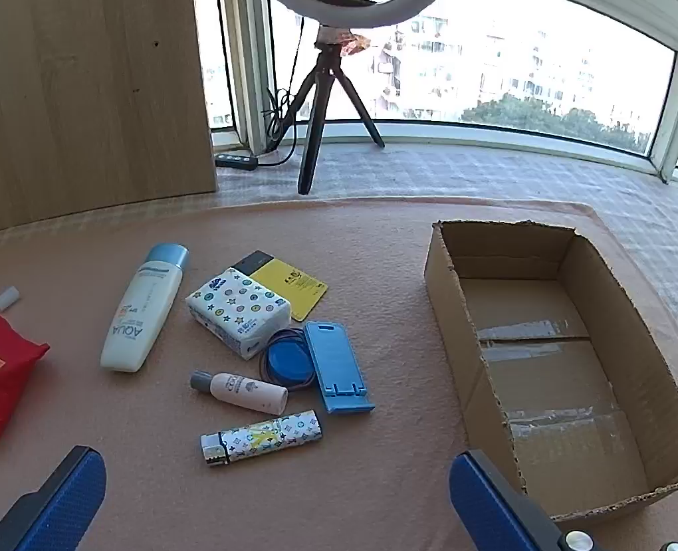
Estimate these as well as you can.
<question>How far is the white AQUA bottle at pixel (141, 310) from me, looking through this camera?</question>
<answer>The range from the camera to the white AQUA bottle at pixel (141, 310) is 312 millimeters.</answer>
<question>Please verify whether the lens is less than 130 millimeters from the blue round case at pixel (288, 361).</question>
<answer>no</answer>
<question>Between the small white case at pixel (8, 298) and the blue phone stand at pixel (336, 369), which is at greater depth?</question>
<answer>Between the small white case at pixel (8, 298) and the blue phone stand at pixel (336, 369), the more distant from the lens is the small white case.</answer>
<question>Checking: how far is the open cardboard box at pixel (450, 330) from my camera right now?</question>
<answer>As far as I can tell, the open cardboard box at pixel (450, 330) is 309 millimeters from the camera.</answer>
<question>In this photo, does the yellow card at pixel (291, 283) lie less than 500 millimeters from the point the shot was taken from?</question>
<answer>yes</answer>
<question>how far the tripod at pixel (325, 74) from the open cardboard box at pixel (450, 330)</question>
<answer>A straight line from the tripod at pixel (325, 74) to the open cardboard box at pixel (450, 330) would be 358 millimeters long.</answer>
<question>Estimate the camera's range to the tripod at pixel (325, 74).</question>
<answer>Seen from the camera, the tripod at pixel (325, 74) lies at a depth of 482 millimeters.</answer>
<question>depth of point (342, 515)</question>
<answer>The distance from the camera to point (342, 515) is 223 millimeters.</answer>
